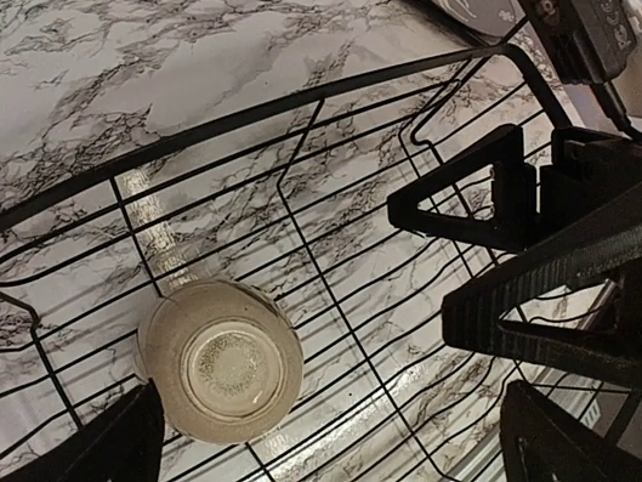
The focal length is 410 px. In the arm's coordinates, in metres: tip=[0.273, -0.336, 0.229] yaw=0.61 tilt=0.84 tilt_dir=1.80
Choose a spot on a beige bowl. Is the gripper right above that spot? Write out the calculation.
Beige bowl: at (220, 351)
Where the gripper would land: (240, 370)
Gap right in the image ≈ -0.011 m
Gap up in the image ≈ 0.010 m
Image right, in the arm's axes = (cos(yaw), sin(yaw)) = (cos(0.61), sin(0.61)) = (0.820, 0.573)
Image up, in the arm's axes = (-sin(yaw), cos(yaw)) = (-0.573, 0.820)
Move = gap right × image right + gap up × image up = -0.011 × (0.820, 0.573) + 0.010 × (-0.573, 0.820) = (-0.015, 0.002) m
New position = tip + move = (0.273, -0.336) + (-0.015, 0.002) = (0.258, -0.334) m
Distance to move = √((-0.015)² + 0.002²) = 0.015 m
Lined up (within 0.02 m)? 0.015 < 0.02, so yes
